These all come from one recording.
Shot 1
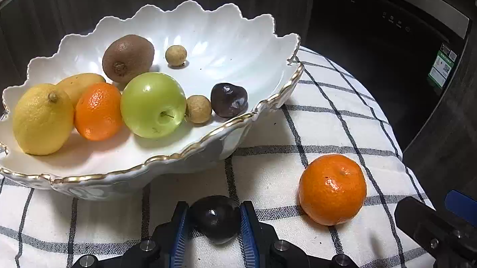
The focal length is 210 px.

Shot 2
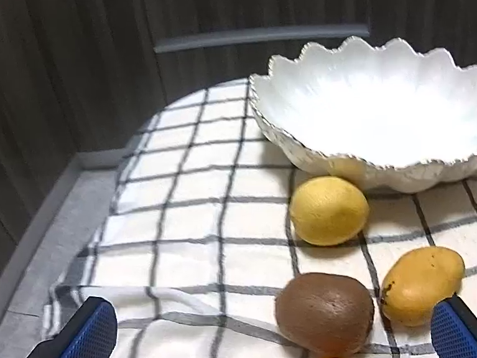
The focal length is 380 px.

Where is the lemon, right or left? Right
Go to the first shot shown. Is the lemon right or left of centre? Left
